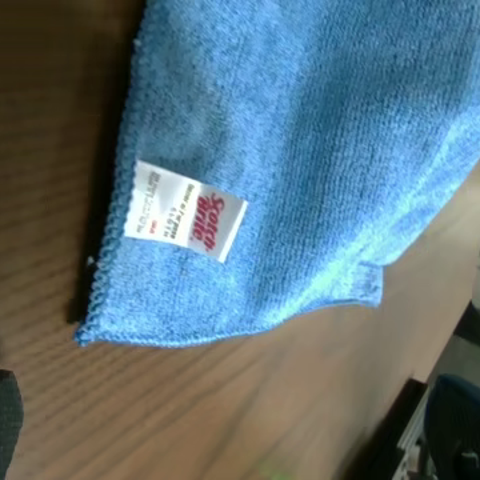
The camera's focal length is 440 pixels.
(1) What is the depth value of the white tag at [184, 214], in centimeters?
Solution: 12.8
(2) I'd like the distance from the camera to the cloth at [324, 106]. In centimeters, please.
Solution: 17.5
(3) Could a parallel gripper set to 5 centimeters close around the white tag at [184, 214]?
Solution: yes
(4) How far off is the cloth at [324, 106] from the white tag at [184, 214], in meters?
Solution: 0.085
